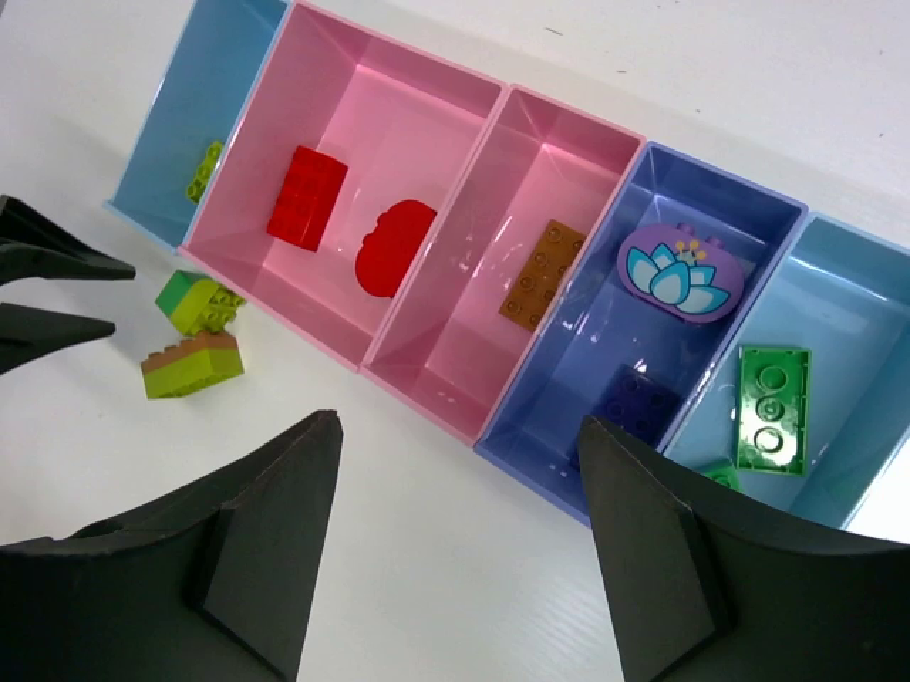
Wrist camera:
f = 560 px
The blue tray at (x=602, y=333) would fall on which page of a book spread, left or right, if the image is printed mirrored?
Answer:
left
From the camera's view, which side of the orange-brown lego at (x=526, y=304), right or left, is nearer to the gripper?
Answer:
left
